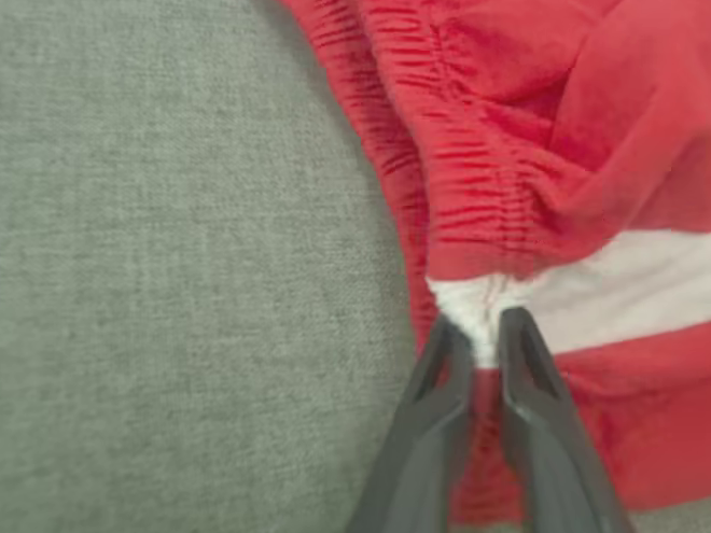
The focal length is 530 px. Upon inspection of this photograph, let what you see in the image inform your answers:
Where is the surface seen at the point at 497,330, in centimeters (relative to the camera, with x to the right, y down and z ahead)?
(2.6, 1.2, 9.4)

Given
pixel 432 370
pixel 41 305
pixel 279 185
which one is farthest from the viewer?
pixel 279 185

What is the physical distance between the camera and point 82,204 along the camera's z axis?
121mm

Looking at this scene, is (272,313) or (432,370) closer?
(432,370)

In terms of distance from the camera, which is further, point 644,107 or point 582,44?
point 582,44

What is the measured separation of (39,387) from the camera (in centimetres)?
10.2

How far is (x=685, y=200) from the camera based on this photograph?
99mm

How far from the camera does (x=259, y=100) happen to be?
0.144m

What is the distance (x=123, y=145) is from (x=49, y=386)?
0.182 ft

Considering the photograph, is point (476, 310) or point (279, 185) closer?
point (476, 310)

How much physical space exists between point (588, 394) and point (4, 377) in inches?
4.35

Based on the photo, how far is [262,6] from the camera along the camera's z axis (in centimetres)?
16.5

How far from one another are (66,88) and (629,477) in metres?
0.156

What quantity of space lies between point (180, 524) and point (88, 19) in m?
0.125

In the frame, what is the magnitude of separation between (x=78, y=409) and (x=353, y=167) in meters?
0.079

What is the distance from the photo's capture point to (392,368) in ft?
0.371

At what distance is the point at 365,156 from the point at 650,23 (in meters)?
0.073

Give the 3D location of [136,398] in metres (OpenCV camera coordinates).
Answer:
(-0.039, 0.024, 0.103)

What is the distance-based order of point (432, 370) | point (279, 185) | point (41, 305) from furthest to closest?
point (279, 185)
point (41, 305)
point (432, 370)

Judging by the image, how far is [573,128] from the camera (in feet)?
0.363

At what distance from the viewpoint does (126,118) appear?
13.4 cm

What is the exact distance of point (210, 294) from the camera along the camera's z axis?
0.377ft

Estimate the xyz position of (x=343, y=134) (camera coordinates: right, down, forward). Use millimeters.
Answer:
(-2, -35, 143)
